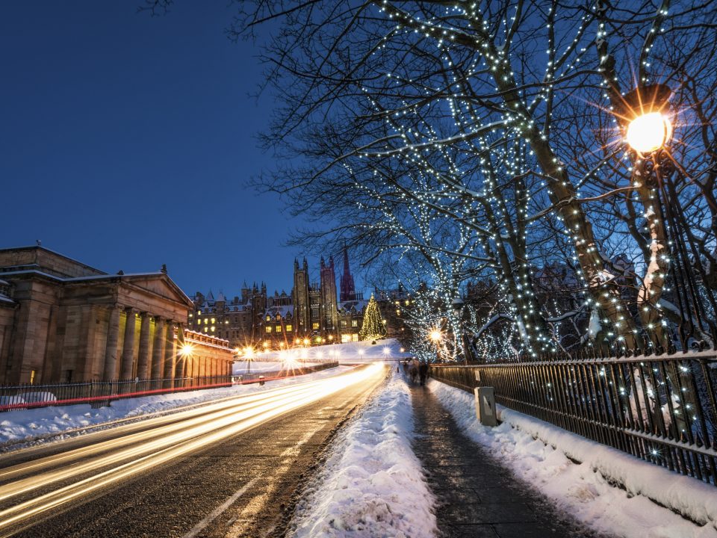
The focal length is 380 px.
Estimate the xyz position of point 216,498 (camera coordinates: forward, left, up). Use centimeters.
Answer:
(506, 195, -314)

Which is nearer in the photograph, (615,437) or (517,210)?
(615,437)

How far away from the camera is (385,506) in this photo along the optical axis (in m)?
4.04

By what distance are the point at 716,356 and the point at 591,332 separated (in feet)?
17.7

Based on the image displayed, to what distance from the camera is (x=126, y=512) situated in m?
4.63

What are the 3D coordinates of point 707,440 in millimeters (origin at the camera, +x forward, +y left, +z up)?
(3671, -3288, -1618)

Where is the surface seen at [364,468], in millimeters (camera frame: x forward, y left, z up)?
(5644, -89, -2991)

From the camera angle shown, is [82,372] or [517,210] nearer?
[517,210]

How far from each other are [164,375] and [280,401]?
76.3ft

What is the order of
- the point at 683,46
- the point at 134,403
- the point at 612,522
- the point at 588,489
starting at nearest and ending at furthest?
the point at 612,522
the point at 588,489
the point at 683,46
the point at 134,403

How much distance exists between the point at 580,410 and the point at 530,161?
11.6 metres

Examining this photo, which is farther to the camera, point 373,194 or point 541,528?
point 373,194

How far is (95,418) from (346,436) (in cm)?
1315

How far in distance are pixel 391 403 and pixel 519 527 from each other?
10.5m

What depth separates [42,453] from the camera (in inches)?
351

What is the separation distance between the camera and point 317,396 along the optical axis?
23541mm

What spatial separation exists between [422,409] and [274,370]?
214 ft

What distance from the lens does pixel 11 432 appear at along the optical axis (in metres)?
11.7

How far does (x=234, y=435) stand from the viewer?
10.4 meters

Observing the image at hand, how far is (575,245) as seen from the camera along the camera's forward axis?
23.9ft

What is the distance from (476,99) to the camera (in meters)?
5.50

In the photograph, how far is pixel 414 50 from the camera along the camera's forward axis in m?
7.74

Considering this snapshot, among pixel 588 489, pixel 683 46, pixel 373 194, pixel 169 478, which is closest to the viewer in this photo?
pixel 588 489
